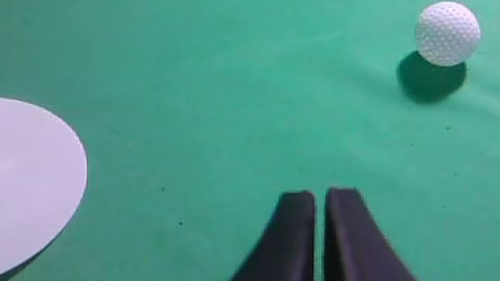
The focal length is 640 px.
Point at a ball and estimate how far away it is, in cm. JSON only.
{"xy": [446, 26], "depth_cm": 37.9}
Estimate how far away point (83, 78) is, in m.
0.398
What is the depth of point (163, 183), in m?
0.341
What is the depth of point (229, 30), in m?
0.431
